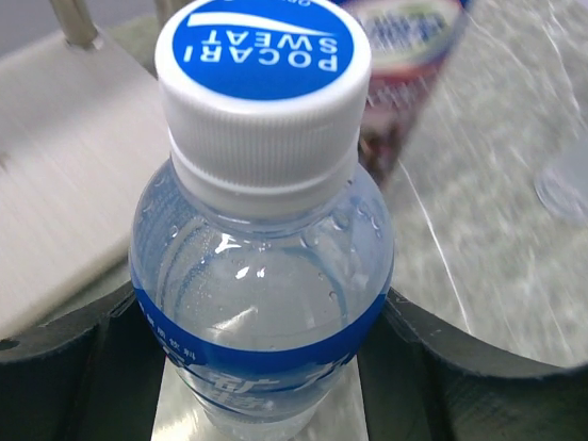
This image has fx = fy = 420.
what is distance of the spot at (545, 74) to the camera
=> 48.2 cm.
Which sits closer to the camera, the spot at (149, 397) or the spot at (222, 288), in this frame?
=> The spot at (222, 288).
Does the spot at (470, 327) appear deeper in the image than the spot at (163, 219)?
=> Yes.
Which of the spot at (491, 167) and the spot at (265, 381) is at the greater distance from the camera?
=> The spot at (491, 167).
Estimate, in the real 3D scene, the distance from the spot at (222, 288) to the spot at (265, 381).
=> 2.8 cm.
